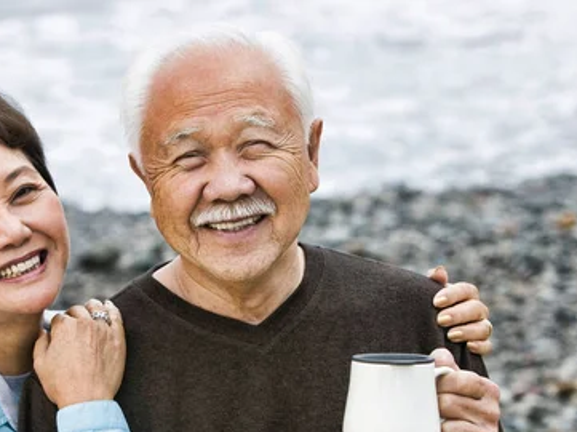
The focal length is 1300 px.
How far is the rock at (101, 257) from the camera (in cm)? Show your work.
Edge pixels: (76, 259), (120, 259)
Physical size: about 33.0 cm
Size in the image = 120 - 76 = 44 px
Depth = focal length * physical size / size in the image = 1300 * 33.0 / 44 = 975.0 cm
